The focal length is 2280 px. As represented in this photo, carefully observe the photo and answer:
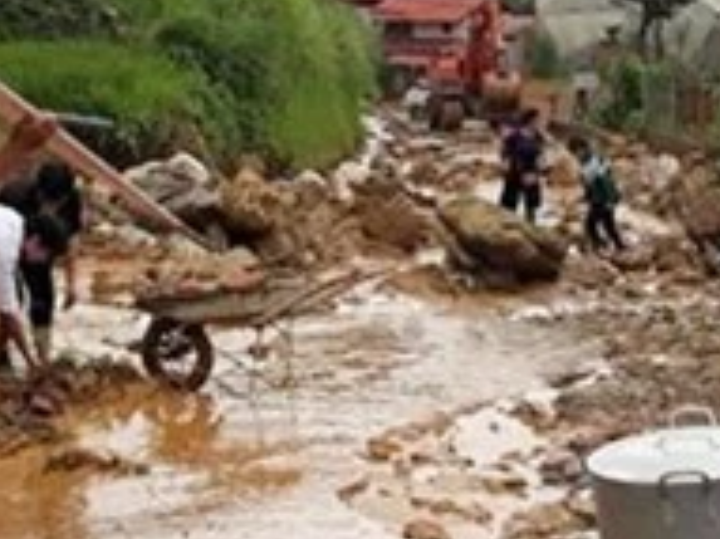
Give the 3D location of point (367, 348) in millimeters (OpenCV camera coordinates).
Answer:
(53, 555, 16054)

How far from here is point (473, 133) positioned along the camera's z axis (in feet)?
125

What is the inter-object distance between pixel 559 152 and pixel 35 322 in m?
20.9

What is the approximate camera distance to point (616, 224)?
2246cm

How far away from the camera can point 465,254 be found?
1925cm

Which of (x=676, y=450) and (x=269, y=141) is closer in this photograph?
(x=676, y=450)

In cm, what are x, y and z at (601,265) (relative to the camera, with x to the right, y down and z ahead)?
(213, -3, 2017)

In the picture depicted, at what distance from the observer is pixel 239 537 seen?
10048mm

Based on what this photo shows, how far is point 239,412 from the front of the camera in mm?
13453

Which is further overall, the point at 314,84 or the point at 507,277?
the point at 314,84

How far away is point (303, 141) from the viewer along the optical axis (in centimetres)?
3097

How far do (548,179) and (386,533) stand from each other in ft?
66.2

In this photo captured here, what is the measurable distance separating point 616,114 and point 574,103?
274 centimetres

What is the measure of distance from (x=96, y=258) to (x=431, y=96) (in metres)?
19.8

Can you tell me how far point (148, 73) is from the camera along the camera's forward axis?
27.7m

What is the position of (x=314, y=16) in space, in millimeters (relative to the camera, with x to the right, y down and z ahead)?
(-687, -3837, 34557)

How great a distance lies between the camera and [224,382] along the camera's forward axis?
14472 millimetres

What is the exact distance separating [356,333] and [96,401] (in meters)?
3.88

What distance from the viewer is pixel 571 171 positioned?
3141 centimetres

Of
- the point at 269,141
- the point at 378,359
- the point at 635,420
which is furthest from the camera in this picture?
the point at 269,141

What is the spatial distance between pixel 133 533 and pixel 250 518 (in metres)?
0.63

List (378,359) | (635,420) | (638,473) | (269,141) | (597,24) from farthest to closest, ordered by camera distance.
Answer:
(597,24), (269,141), (378,359), (635,420), (638,473)

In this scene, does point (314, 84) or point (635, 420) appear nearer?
point (635, 420)
